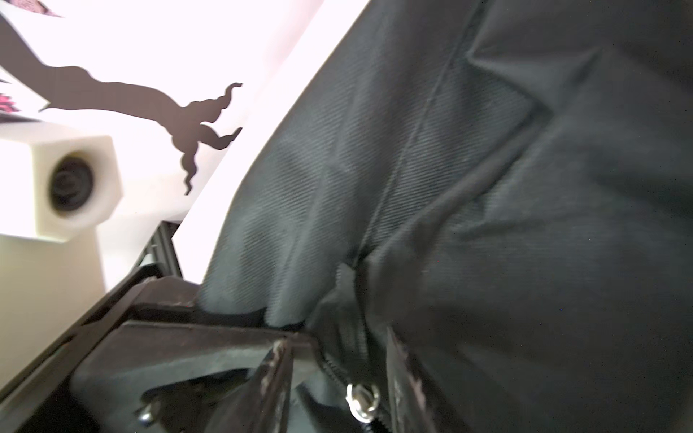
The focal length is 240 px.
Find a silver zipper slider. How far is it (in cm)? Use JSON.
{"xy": [362, 397], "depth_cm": 9.8}
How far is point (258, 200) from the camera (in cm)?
9.6
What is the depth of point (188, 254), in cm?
45.2
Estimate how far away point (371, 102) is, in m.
0.086
